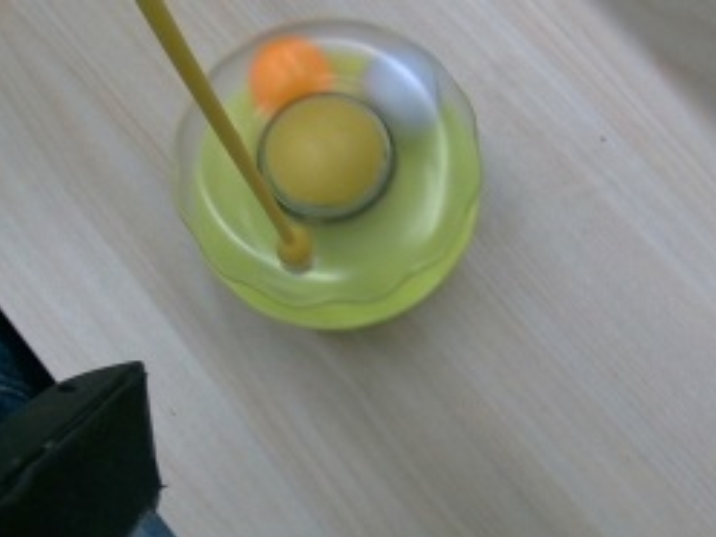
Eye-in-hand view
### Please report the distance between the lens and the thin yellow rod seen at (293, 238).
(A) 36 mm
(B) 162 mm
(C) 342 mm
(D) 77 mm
B

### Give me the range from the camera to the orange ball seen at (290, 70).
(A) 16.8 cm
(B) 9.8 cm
A

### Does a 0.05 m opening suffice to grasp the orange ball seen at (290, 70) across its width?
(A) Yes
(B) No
A

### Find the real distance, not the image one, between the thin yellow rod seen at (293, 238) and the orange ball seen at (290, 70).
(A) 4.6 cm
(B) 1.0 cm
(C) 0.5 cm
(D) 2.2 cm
A

